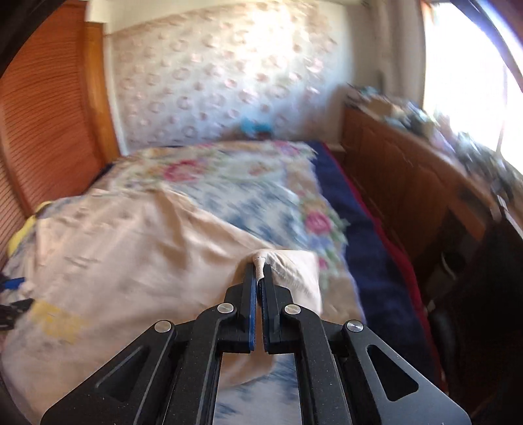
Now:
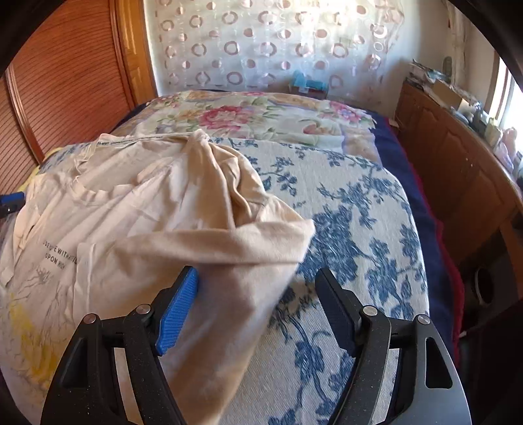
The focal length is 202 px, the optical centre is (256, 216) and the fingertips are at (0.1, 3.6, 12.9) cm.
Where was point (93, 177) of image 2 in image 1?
[95, 217]
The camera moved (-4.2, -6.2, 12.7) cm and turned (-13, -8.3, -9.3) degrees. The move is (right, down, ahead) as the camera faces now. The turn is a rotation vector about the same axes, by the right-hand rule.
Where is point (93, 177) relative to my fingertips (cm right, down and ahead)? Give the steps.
Same point in image 1: (95, 217)
Lens distortion: too large to triangulate
Depth by eye ≈ 19.2 cm
Right of the camera ≈ -20.8 cm
Down from the camera ≈ -5.1 cm
Offset = (right, down, depth) − fingertips = (-20.8, -5.1, 19.2) − (0.1, 3.6, 12.9) = (-20.9, -8.7, 6.3) cm
Between the fingers? no
